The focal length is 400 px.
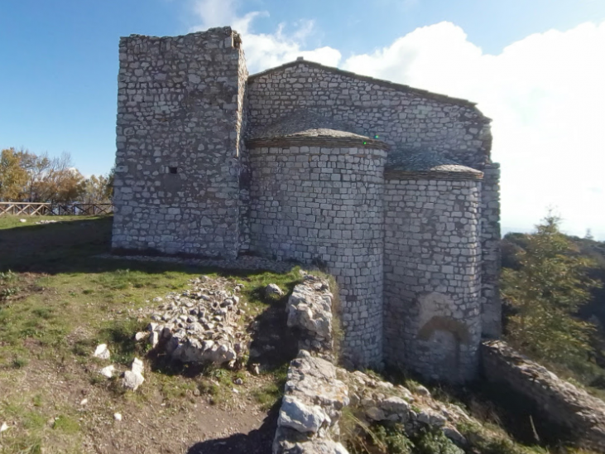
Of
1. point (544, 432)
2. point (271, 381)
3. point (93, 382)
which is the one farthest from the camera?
point (544, 432)

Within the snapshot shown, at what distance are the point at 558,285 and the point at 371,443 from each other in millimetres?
14846

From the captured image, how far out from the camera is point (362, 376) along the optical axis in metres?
8.09

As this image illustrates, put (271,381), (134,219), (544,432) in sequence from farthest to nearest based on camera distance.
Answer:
(134,219)
(544,432)
(271,381)

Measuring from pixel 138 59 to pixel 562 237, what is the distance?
19.0 metres

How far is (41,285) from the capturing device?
28.2 feet

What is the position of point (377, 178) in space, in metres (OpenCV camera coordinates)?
(2.24, -1.48, 12.22)

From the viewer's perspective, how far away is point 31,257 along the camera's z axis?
11.2 meters

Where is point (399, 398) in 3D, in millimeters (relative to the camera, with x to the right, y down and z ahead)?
(1603, 2891, 6786)

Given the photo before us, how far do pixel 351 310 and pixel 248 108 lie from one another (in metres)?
7.66

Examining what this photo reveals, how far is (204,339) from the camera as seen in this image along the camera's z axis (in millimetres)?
6905

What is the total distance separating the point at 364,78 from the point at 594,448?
11750mm

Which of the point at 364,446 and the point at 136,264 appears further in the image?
the point at 136,264

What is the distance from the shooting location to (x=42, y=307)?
24.2 feet

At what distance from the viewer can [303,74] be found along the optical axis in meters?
13.8

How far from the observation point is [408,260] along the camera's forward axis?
12926 millimetres

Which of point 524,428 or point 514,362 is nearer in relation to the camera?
point 524,428

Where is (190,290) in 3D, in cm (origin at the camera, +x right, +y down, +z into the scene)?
(-261, 146, 895)

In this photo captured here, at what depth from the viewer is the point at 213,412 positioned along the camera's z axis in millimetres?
5822

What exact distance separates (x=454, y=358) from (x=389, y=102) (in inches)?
343

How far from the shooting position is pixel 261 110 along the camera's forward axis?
45.5 ft

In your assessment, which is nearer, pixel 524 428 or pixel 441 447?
pixel 441 447

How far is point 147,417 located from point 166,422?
0.28 metres
